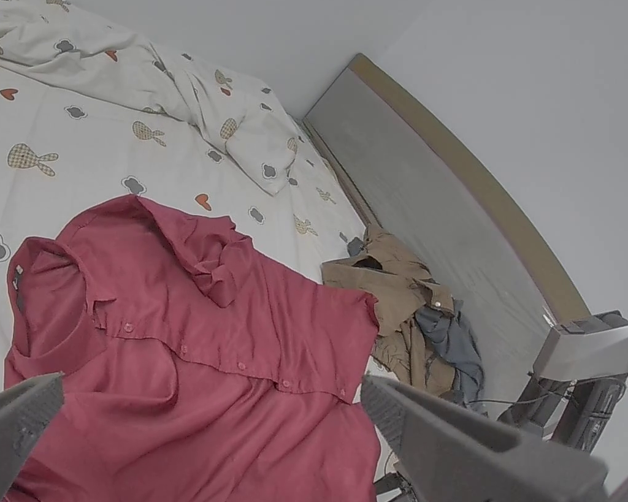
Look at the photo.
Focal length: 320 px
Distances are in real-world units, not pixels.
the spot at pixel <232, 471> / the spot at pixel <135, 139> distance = 599mm
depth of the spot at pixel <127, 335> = 323mm
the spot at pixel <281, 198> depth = 825mm
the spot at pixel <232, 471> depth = 320mm
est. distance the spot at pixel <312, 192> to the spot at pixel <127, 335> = 761mm
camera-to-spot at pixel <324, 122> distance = 1398mm
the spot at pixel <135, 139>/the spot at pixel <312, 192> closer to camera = The spot at pixel <135, 139>
